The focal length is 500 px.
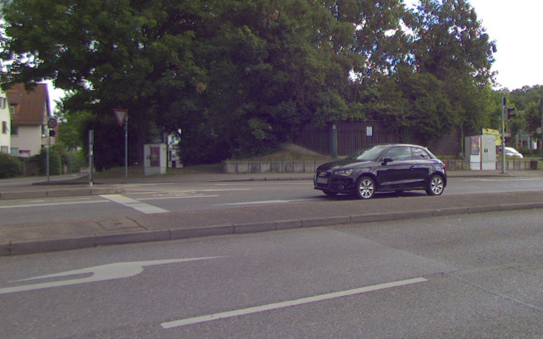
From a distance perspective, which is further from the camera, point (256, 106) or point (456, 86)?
point (456, 86)

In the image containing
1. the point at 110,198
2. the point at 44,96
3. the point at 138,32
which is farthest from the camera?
the point at 44,96

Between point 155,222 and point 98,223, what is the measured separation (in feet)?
2.64

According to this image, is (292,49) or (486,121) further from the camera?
(486,121)

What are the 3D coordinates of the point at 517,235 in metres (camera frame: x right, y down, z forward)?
(3.75, 0.98, 7.39)

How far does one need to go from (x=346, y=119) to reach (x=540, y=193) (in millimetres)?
12676

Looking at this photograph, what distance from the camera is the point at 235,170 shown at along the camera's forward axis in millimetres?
21376

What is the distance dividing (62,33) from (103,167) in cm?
809

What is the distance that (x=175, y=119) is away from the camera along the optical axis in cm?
5477

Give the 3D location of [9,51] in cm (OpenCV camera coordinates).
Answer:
(-1267, -553, 2476)

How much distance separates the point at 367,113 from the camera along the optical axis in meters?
24.8

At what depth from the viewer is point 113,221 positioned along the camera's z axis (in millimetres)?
7562

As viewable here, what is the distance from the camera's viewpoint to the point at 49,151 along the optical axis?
182 ft

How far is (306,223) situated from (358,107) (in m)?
17.0

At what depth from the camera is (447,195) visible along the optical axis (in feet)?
36.7

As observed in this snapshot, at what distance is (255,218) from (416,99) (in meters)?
19.1

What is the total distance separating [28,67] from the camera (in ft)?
76.1

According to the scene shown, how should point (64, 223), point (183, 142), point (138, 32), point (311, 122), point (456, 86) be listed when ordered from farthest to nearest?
point (183, 142)
point (456, 86)
point (311, 122)
point (138, 32)
point (64, 223)

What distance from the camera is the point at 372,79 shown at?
2445 centimetres

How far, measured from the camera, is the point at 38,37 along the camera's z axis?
21.7 m

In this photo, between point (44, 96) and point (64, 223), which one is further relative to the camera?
point (44, 96)

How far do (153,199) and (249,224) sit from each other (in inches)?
166

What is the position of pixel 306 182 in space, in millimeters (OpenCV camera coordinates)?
(1165, 395, 16206)
